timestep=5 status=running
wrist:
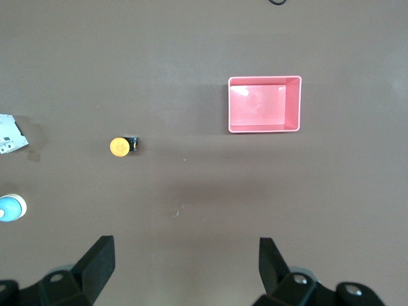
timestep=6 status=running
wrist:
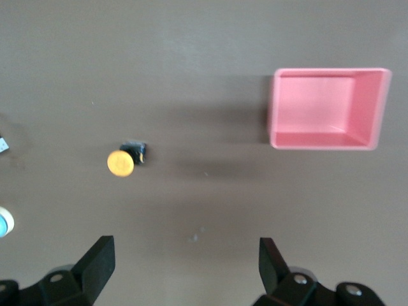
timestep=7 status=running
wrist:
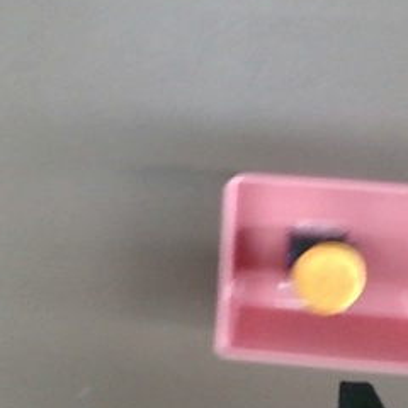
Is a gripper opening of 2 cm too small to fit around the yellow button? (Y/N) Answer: Y
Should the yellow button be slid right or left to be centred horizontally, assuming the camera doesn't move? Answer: left
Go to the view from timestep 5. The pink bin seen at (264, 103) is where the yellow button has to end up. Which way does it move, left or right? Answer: right
